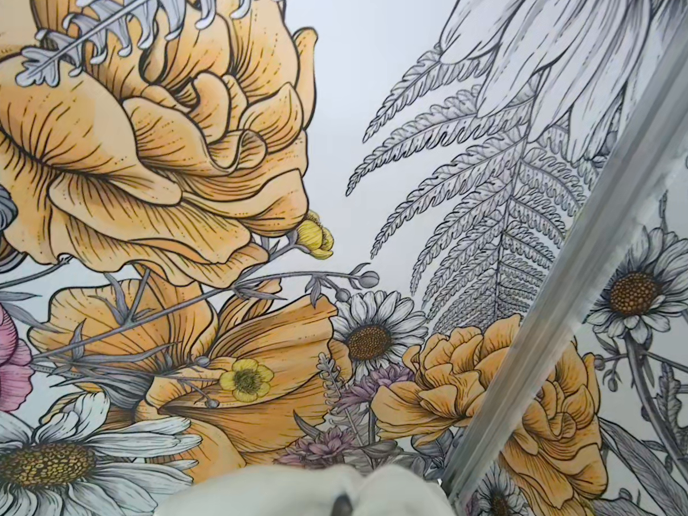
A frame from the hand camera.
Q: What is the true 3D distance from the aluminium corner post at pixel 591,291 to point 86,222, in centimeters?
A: 47.9 cm
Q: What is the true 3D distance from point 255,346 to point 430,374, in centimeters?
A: 22.8 cm
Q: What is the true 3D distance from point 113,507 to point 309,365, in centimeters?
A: 34.6 cm
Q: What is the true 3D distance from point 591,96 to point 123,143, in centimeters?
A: 37.4 cm
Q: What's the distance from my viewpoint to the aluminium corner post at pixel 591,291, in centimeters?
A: 39.8 cm
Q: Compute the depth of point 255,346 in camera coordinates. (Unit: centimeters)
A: 40.6 cm
